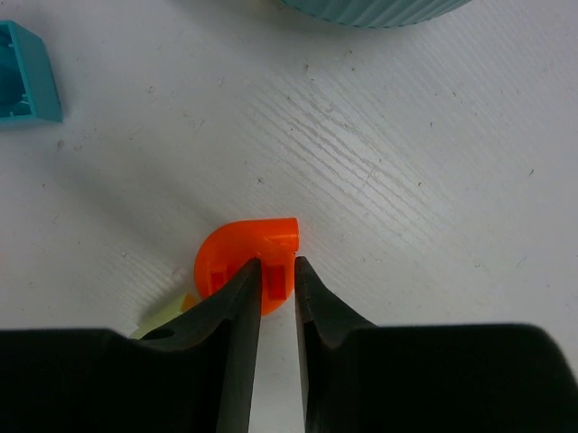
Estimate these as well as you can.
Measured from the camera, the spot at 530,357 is 1.3 inches away.
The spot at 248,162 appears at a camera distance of 6.2 inches.
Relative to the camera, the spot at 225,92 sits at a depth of 5.9 inches.
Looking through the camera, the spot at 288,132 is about 6.2 inches away.
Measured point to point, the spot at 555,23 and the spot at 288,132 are 5.4 inches apart.
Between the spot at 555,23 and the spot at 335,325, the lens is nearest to the spot at 335,325.
